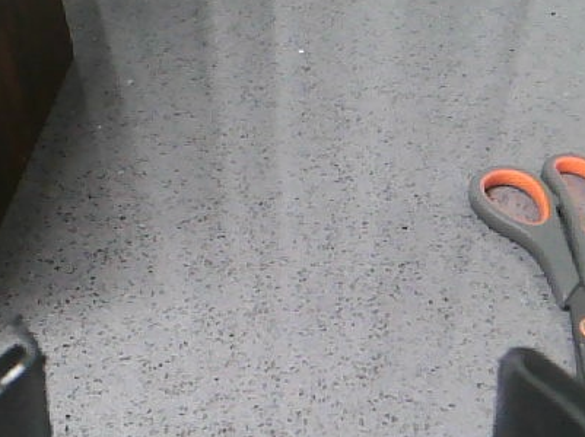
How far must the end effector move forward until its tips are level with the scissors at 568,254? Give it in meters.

0.207 meters

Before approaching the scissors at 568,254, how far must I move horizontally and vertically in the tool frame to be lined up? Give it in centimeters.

Right by 13.8 centimeters, down by 7.2 centimeters

